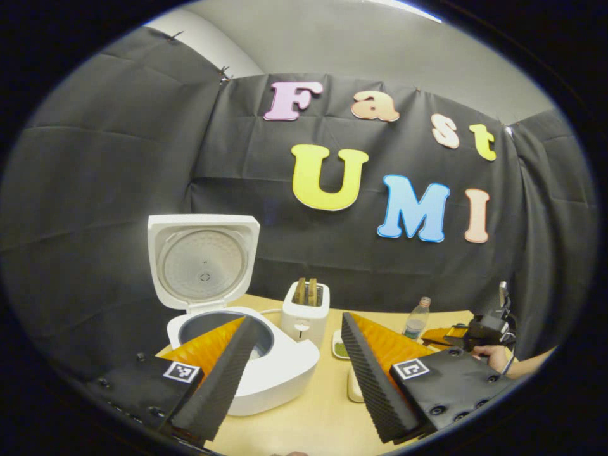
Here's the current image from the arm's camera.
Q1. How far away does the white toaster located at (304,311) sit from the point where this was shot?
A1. 0.527 m

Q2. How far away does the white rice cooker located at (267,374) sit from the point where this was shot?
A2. 0.244 m

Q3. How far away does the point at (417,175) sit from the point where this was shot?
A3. 0.844 m

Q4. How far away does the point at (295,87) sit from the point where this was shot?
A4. 0.881 m

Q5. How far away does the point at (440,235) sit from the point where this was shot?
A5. 0.831 m

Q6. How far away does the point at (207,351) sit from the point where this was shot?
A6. 0.083 m

